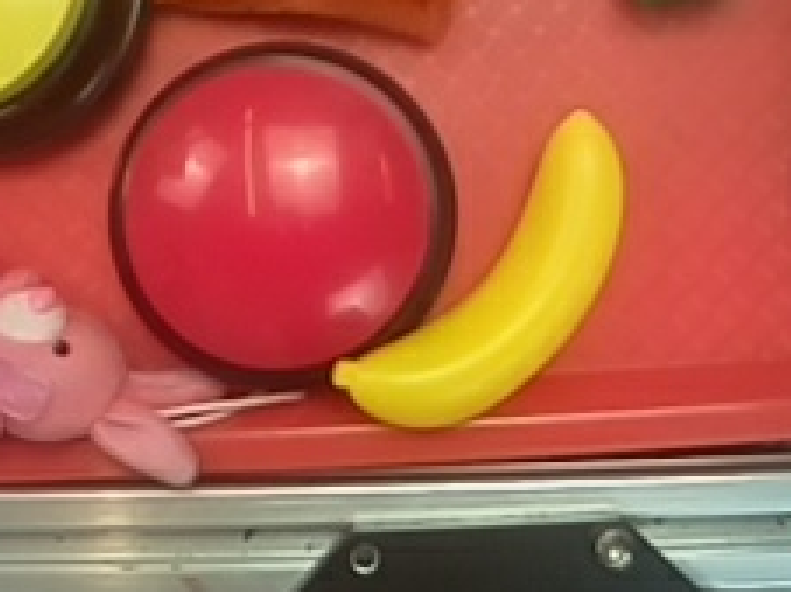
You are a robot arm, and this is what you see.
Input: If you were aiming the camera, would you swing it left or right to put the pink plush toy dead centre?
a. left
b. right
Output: a.
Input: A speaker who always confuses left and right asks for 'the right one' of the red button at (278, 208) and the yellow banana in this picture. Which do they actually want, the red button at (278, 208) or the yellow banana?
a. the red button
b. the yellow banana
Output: a.
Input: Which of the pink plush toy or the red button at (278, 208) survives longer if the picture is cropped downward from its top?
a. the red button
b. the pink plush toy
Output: b.
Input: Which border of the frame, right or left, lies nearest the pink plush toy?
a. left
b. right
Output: a.
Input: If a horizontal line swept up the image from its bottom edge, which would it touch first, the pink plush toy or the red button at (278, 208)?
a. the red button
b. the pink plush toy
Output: b.
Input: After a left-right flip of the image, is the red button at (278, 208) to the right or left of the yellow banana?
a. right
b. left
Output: a.
